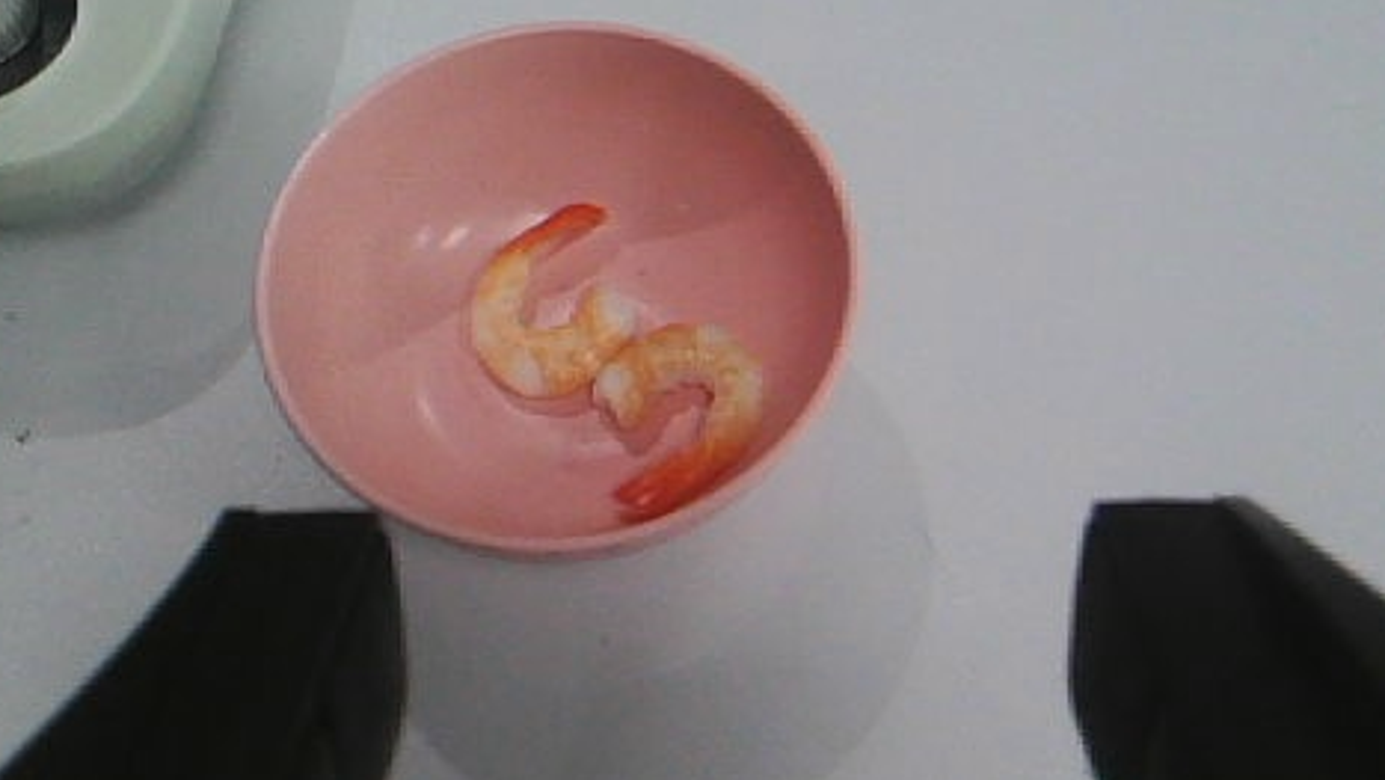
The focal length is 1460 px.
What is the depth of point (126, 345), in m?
0.384
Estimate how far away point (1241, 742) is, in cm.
8.8
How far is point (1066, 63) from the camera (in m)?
0.436
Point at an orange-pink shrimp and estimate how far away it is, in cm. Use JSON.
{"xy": [677, 354], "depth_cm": 36.7}
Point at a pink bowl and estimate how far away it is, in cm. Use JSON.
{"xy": [514, 126], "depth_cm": 37.3}
